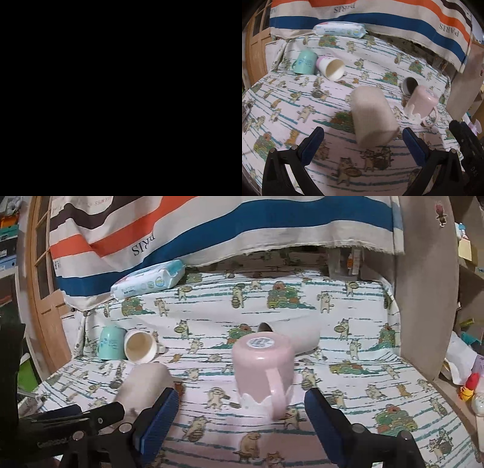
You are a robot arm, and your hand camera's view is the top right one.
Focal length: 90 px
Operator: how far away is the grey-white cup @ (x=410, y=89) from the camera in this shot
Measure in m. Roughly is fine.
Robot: about 0.38 m
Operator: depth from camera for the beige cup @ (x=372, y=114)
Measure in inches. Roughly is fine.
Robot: about 6 in
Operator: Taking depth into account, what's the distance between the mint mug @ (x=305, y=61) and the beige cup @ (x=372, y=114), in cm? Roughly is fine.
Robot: about 30 cm
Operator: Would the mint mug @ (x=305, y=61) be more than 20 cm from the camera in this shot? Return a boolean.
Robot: true
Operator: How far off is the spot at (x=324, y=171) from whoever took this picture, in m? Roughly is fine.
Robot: about 0.10 m
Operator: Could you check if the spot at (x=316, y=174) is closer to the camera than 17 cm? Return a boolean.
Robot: true
